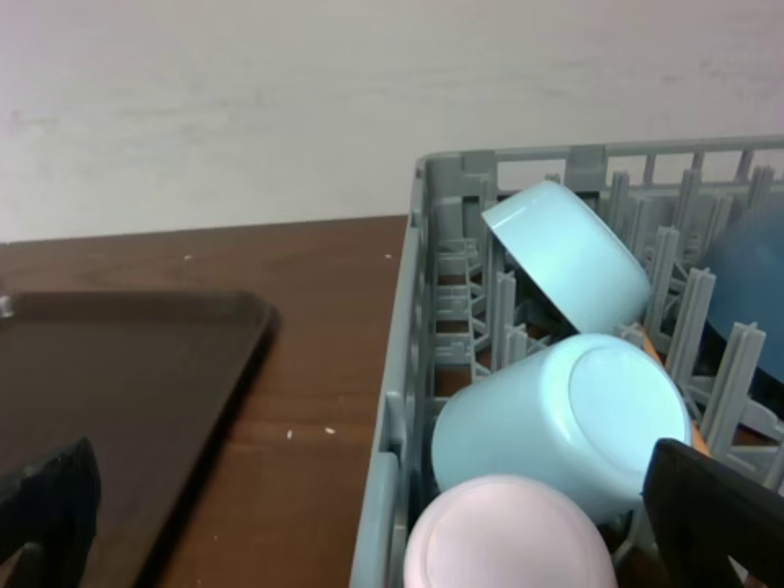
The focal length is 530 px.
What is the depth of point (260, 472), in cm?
31.4
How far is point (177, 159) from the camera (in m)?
0.592
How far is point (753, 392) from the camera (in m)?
0.295
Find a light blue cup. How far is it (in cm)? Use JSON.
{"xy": [559, 423], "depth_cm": 16.9}
